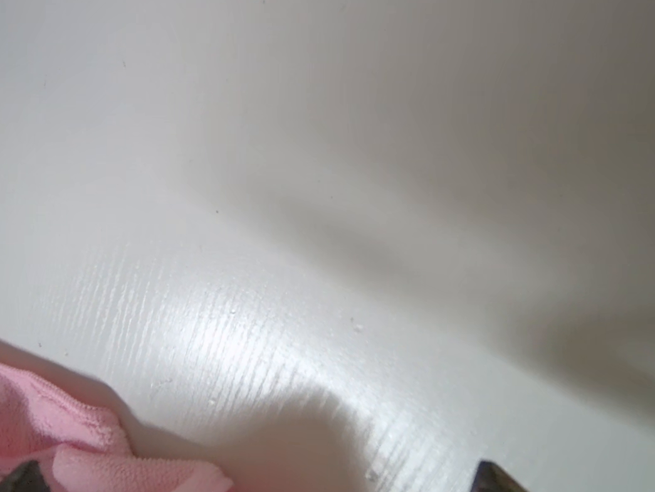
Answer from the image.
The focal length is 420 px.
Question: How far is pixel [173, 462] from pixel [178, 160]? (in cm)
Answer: About 10.8 cm.

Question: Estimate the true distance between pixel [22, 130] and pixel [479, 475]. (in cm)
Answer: About 19.0 cm.

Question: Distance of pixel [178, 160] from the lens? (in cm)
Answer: About 14.0 cm.

